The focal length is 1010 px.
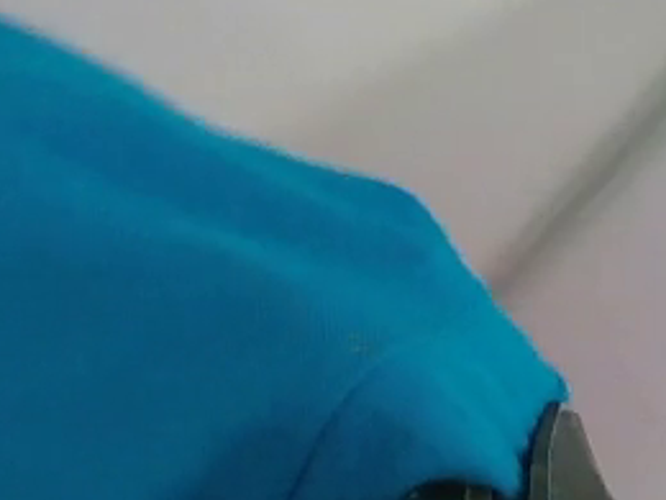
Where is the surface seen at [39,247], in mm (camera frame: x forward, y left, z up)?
(177, 47, 0)

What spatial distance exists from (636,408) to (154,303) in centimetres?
83.7

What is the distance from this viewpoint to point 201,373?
158mm

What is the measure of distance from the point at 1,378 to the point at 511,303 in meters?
0.899

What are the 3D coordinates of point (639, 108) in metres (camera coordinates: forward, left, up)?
(0.944, -0.294, 0.137)

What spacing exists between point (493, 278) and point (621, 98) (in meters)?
0.229

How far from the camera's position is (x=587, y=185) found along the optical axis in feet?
3.212

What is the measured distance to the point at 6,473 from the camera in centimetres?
16.2

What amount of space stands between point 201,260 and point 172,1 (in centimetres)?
49.6

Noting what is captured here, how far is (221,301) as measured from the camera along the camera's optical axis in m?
0.163

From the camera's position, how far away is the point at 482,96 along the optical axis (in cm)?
84.9

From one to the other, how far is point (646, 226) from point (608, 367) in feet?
0.469

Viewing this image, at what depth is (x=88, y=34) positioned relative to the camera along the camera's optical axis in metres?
0.627

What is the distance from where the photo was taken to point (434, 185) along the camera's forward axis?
0.915 m

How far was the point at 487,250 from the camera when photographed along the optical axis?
1.029 meters

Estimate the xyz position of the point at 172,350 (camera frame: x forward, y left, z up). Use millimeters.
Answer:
(162, 24, -16)

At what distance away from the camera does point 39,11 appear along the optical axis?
60.1cm
